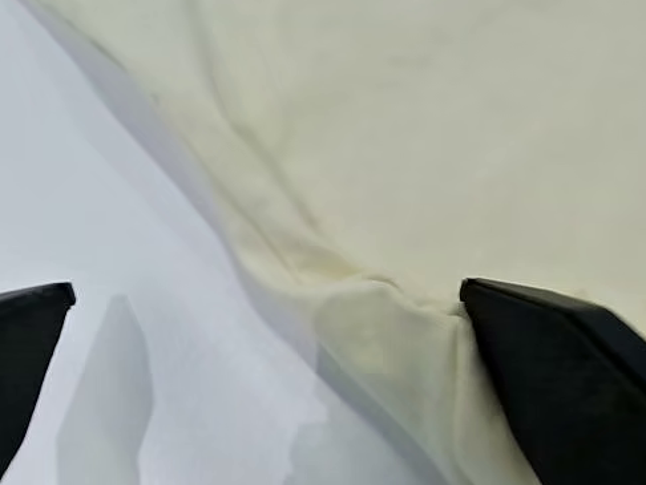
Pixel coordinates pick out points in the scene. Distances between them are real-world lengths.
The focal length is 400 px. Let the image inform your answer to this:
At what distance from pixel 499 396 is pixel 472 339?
0.012 m

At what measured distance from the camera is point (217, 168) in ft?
0.450

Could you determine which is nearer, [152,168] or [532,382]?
[532,382]

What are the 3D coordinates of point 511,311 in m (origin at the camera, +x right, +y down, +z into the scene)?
(0.034, 0.013, 0.075)

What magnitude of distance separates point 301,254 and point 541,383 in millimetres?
60

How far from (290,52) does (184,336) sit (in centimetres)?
11.3

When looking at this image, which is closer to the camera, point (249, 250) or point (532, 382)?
point (532, 382)

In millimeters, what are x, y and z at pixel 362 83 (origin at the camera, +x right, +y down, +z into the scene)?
(14, -59, 158)

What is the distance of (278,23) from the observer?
168mm

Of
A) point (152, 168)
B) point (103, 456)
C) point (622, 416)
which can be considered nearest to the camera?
point (622, 416)

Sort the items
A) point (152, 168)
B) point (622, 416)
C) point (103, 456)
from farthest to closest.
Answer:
point (152, 168), point (103, 456), point (622, 416)

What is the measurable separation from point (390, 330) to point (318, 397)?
0.037 meters

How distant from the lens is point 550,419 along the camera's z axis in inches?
2.58

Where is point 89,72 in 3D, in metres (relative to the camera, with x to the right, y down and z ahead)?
(-0.089, -0.065, 0.157)

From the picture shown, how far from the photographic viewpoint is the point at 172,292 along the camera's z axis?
0.400 feet

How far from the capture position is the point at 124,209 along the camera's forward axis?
134 millimetres

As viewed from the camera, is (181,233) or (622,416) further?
(181,233)

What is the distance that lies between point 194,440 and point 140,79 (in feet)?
0.417

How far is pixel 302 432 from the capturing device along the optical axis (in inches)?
4.15

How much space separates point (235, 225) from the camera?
0.402 ft

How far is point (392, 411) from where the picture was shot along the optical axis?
0.092 metres

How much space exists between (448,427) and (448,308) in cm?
2.5

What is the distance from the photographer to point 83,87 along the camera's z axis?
0.510 feet
